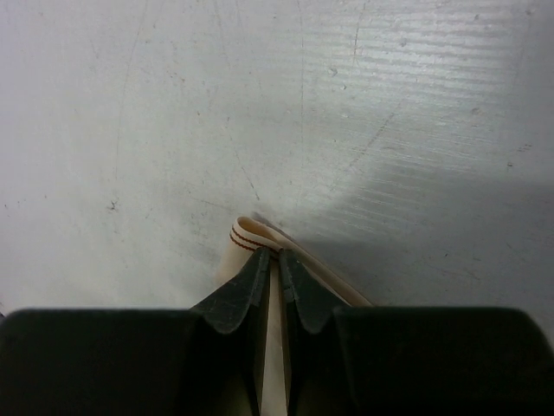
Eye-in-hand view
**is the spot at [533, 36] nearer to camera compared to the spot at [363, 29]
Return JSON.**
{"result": true}

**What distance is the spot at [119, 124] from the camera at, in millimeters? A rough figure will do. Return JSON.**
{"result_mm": 193}

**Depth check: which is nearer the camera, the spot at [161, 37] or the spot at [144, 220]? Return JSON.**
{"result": "spot at [161, 37]"}

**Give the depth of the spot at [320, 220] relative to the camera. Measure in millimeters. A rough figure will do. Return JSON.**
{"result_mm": 134}

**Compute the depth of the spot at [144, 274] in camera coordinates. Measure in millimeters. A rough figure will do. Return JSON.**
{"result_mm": 227}

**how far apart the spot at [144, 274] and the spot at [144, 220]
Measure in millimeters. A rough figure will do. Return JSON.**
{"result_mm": 41}

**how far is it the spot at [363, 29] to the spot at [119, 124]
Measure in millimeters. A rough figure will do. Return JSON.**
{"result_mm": 146}

